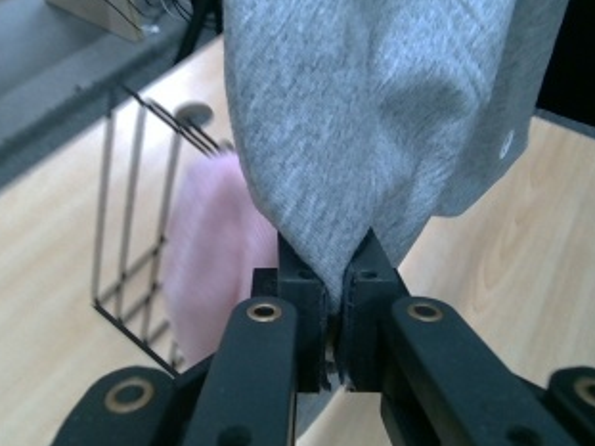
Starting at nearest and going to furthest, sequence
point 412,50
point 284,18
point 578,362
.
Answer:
point 284,18 < point 412,50 < point 578,362

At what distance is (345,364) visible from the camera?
0.280 ft

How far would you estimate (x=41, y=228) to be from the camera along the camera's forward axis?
0.403 metres

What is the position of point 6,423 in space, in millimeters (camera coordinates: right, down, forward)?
(-221, 153, 303)

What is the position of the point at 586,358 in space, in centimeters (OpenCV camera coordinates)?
(24.3, 11.4, 35.9)

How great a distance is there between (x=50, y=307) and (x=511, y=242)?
439 mm

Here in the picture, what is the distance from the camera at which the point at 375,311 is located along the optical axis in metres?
0.081

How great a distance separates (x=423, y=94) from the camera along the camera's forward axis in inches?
4.12

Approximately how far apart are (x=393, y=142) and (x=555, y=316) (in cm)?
35.7

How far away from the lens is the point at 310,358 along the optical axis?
84 mm

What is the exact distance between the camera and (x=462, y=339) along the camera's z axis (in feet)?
0.216

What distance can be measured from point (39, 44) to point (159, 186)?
1524 mm

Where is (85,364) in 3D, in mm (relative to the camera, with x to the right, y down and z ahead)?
(-174, 116, 331)

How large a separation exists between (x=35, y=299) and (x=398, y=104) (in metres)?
0.380

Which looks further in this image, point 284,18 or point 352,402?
point 352,402

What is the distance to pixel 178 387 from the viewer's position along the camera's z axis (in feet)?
0.205

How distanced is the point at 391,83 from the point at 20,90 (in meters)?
1.673

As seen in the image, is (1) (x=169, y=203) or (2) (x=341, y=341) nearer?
(2) (x=341, y=341)

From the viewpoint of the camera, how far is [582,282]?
40.0cm

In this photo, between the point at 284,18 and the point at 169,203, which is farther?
the point at 169,203

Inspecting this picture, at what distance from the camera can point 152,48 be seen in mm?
1562

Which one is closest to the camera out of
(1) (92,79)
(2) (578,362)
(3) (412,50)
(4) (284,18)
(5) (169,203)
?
(4) (284,18)

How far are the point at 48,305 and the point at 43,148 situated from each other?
1.095m
